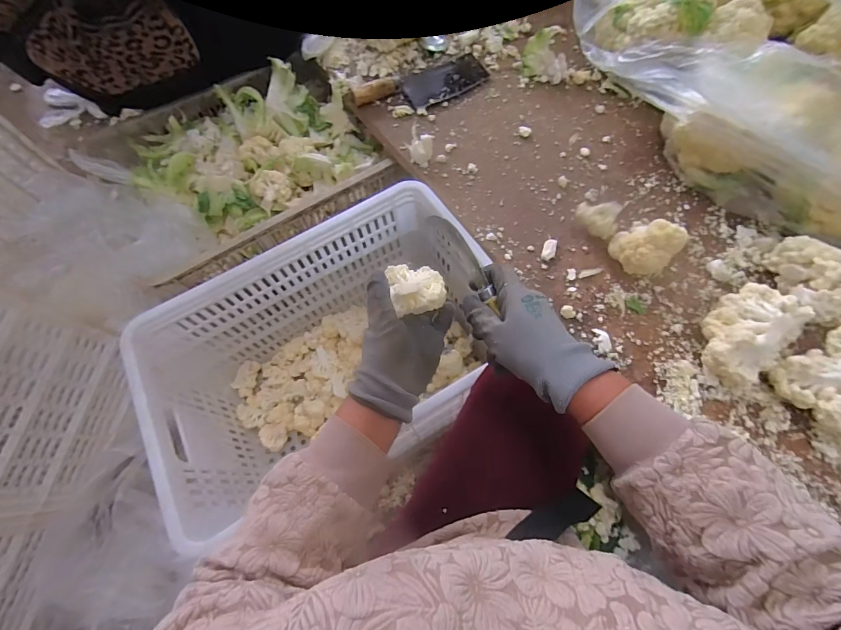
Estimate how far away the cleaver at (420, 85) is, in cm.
72.8
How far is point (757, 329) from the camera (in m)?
0.46
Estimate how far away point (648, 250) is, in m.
0.51
